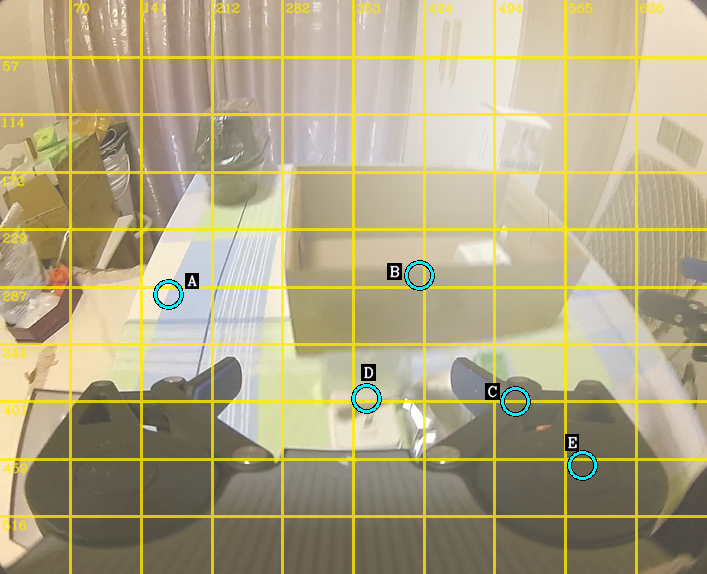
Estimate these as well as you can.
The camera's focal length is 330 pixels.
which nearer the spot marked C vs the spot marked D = The spot marked C.
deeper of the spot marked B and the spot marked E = The spot marked B.
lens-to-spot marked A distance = 16.7 in.
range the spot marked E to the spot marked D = 10.7 in.
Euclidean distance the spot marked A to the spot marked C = 18.3 in.
